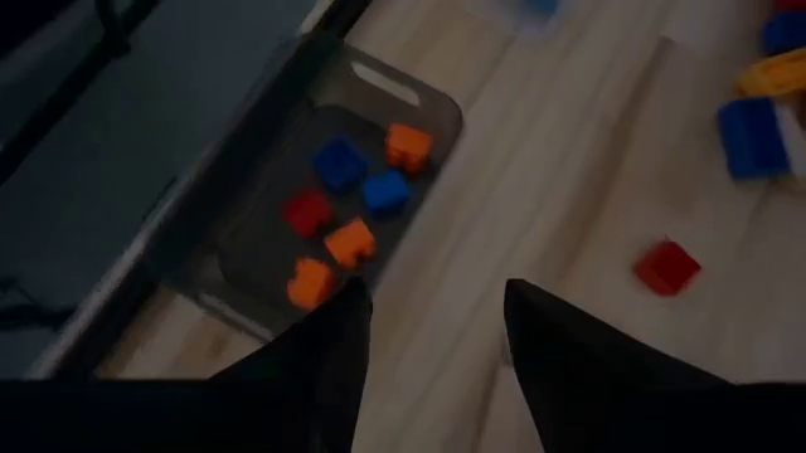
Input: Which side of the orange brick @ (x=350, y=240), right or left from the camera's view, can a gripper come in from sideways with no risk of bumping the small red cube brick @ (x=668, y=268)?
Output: Left.
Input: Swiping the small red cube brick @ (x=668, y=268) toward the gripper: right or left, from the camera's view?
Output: Left.
